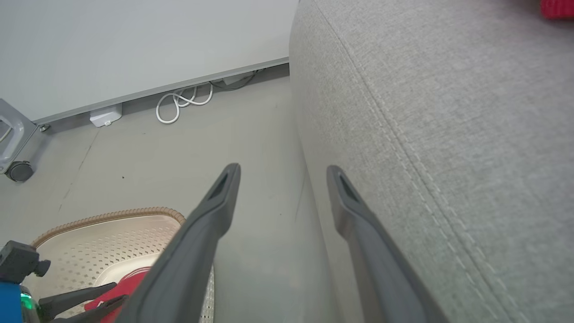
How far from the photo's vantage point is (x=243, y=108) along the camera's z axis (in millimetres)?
689

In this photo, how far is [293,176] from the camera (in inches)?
20.51

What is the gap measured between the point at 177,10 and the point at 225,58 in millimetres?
165

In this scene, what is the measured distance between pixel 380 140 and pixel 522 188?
72 millimetres

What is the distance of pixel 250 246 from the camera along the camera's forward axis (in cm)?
43.8

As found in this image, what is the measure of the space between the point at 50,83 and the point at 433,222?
3.084ft

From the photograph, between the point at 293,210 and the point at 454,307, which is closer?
the point at 454,307

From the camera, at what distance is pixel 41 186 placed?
0.607m

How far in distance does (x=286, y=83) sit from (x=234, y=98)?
0.180 metres

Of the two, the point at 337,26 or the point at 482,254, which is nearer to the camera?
the point at 482,254

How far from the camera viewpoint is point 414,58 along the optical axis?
0.151m

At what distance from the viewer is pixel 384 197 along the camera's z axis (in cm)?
13.1

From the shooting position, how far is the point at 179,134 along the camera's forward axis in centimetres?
65.6

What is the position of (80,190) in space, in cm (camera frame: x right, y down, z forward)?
(-56.1, 8.3, 57.9)

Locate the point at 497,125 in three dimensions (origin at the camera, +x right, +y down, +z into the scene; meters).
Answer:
(0.109, -0.018, 0.107)

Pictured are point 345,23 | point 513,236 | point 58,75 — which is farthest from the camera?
point 58,75

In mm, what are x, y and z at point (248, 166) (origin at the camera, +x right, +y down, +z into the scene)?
(-93, 15, 554)

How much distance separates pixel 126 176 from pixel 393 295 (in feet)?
2.309

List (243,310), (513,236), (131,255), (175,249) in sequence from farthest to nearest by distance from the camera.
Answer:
(131,255)
(243,310)
(513,236)
(175,249)

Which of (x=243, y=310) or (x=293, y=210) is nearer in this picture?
(x=243, y=310)

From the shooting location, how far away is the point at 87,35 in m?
0.532

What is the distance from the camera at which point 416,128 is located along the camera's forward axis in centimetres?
12.8

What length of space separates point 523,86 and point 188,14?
665mm
